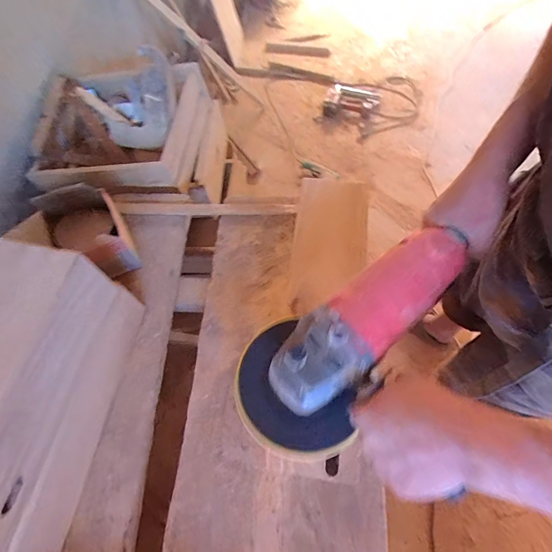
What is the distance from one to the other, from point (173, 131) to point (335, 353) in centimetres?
65.3

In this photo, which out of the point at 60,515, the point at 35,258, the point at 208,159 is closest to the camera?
the point at 35,258

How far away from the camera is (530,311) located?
0.448m

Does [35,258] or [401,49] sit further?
[401,49]

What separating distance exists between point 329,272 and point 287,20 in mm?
2152

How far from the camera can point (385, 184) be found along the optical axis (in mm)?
1593

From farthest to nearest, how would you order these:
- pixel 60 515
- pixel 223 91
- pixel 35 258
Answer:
pixel 223 91
pixel 60 515
pixel 35 258

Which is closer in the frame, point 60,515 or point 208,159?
point 60,515

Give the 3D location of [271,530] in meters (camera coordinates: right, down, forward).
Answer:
(-0.007, 0.355, 0.472)

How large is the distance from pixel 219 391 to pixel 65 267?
0.981 ft

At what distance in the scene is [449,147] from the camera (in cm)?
167.9

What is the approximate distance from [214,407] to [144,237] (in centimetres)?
36.2

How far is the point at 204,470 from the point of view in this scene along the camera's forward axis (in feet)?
1.660

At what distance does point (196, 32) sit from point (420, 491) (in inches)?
69.04

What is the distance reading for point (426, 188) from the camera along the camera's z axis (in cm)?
162.3

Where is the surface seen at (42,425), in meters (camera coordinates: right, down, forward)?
(-0.280, 0.179, 0.406)

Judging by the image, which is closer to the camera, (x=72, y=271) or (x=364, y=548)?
(x=72, y=271)

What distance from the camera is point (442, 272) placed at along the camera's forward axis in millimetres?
366

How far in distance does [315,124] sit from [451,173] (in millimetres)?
709

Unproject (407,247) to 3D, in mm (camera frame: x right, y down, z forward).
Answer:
(149, -32, 382)

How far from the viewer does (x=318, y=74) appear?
5.947 ft

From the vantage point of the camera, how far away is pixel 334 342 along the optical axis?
1.103 feet

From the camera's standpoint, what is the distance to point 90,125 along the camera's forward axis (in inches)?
33.28
